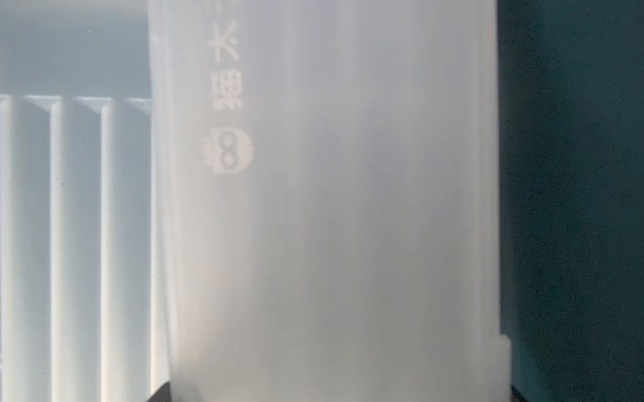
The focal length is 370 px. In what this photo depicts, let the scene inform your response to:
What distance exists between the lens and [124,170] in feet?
0.330

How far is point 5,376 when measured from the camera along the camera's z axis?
0.356 ft

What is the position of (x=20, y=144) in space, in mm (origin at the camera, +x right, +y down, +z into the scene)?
(-77, -14, 98)

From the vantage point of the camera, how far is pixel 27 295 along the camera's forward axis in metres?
0.107

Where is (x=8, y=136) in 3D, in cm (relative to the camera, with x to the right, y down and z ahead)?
(-7.9, -1.5, 9.8)

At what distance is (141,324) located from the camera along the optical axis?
10.8 cm

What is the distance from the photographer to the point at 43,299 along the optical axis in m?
0.107

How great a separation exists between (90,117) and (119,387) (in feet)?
0.227

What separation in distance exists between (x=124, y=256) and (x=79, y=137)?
3.2cm

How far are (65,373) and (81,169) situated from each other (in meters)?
0.053

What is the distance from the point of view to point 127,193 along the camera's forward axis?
10.3 centimetres

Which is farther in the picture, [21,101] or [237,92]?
[21,101]

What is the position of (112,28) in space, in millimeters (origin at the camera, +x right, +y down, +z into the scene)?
(-54, -42, 98)

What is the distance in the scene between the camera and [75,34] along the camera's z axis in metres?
0.098

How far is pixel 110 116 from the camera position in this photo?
0.324 feet

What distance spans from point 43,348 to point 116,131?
6.0 cm

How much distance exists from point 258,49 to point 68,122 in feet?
0.190

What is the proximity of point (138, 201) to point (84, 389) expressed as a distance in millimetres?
51

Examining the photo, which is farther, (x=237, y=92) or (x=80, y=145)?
(x=80, y=145)

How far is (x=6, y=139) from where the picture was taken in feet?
0.321
